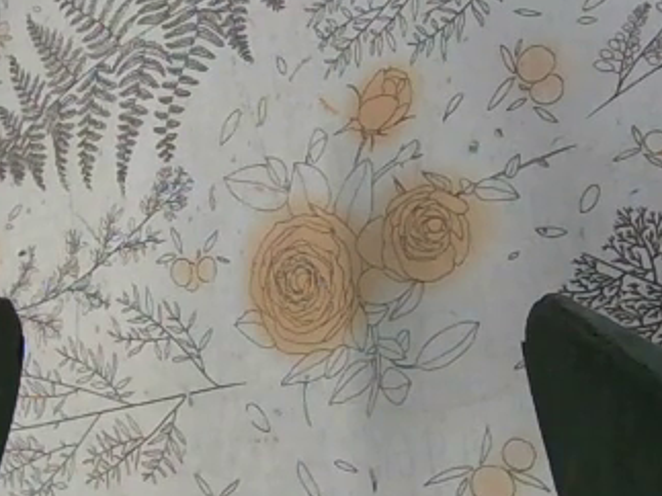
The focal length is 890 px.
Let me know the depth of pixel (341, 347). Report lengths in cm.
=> roughly 25.3cm
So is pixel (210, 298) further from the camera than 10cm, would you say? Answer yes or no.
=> yes
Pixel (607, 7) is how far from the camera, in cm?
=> roughly 21.9cm
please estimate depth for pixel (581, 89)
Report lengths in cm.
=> roughly 22.1cm
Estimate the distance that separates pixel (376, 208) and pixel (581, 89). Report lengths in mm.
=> roughly 64mm
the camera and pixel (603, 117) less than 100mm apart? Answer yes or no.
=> no
